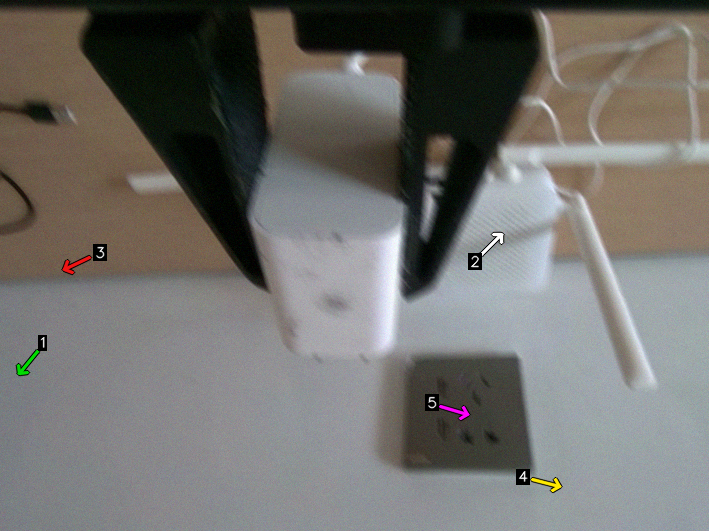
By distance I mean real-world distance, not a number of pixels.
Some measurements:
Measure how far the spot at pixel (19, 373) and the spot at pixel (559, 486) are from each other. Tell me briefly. About 46.0 cm apart.
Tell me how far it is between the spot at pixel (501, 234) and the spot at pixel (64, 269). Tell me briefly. Straight line: 41.8 cm.
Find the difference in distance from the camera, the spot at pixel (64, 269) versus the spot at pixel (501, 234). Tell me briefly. Something like 12.7 cm.
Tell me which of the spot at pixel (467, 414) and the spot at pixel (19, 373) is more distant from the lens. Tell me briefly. The spot at pixel (19, 373), I'd say.
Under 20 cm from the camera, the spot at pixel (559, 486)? No.
